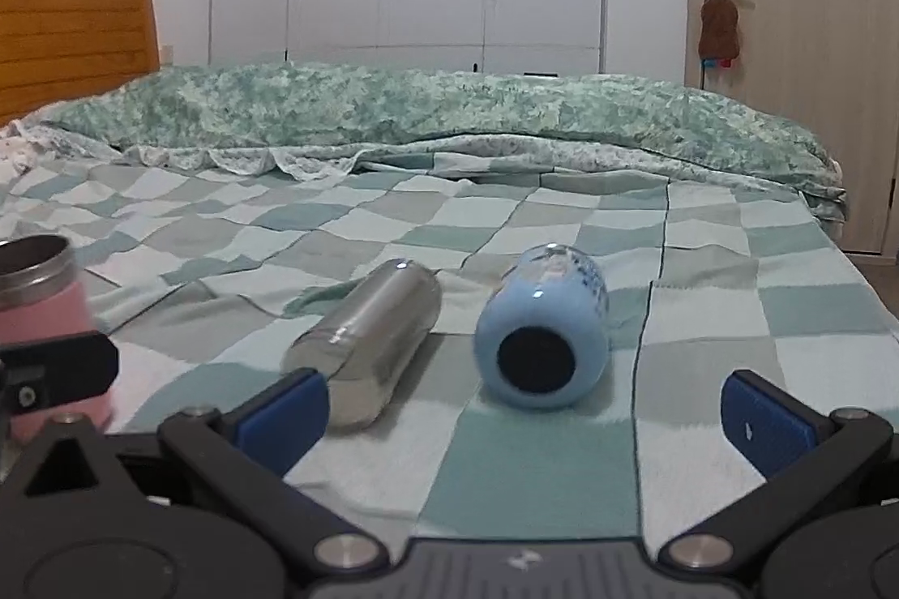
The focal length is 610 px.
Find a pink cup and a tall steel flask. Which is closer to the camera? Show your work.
Pink cup: at (36, 299), depth: about 24.0 cm
Tall steel flask: at (365, 343), depth: about 32.1 cm
Comparison: 24.0 < 32.1
Closer: pink cup
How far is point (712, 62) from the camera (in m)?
2.03
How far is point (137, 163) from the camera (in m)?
0.99
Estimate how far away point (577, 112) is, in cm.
100.5
